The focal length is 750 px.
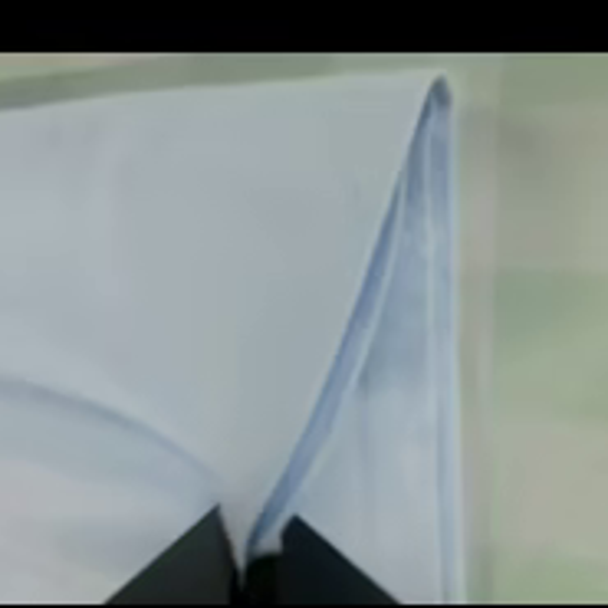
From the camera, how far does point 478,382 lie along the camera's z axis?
21.7 centimetres

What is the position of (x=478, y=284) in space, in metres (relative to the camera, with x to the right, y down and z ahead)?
(0.047, -0.005, 0.210)

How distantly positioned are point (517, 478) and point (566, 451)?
0.02m

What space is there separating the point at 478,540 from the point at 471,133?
118 millimetres

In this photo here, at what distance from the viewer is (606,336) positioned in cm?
20.3

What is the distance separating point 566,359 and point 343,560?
0.303 ft

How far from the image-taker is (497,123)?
0.653 ft

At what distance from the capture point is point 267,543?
16.2 cm

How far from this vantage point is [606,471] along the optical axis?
0.692 ft

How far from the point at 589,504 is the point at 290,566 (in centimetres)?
10.9

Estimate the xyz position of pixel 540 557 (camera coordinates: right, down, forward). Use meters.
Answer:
(0.069, 0.074, 0.222)

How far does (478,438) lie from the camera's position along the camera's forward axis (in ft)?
0.73

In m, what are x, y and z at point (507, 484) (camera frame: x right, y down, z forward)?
(0.059, 0.053, 0.221)

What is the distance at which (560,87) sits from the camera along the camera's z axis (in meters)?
0.19

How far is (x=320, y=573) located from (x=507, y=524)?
102 millimetres

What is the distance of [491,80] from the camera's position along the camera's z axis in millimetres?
197

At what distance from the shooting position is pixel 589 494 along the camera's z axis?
0.701 ft

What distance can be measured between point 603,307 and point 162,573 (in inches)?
5.16
